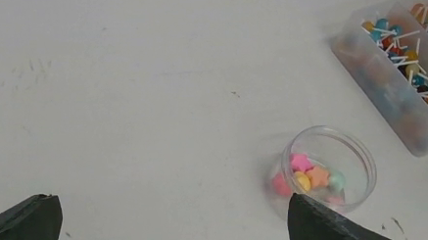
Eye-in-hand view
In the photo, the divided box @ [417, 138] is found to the right of the gripper.
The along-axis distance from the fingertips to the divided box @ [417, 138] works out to 21.4 cm.
